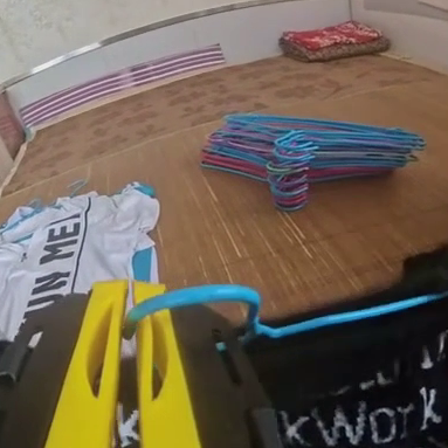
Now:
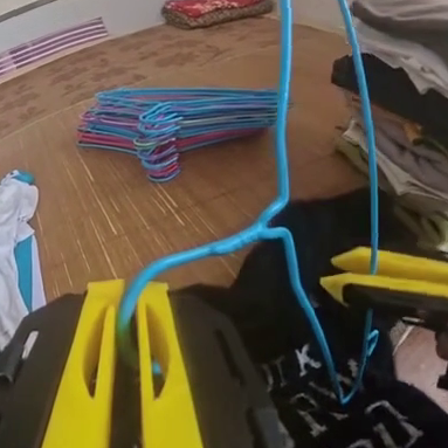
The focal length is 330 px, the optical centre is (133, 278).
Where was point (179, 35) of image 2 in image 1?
[298, 68]
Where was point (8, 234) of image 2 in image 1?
[128, 242]
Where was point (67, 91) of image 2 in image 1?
[187, 113]
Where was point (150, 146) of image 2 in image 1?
[282, 173]
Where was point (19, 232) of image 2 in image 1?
[139, 241]
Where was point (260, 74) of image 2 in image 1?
[381, 113]
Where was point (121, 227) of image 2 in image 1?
[246, 251]
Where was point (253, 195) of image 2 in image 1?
[381, 236]
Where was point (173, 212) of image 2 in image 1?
[300, 243]
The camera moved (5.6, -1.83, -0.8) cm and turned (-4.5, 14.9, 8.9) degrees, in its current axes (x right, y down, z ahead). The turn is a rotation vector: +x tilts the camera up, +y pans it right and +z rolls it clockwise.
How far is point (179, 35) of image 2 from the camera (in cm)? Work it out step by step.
Same point in image 1: (298, 68)
Lens distortion: too large to triangulate
Depth ≈ 140.9 cm
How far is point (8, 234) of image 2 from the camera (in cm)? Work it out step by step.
Same point in image 1: (128, 242)
Lens distortion: too large to triangulate
Depth ≈ 60.1 cm
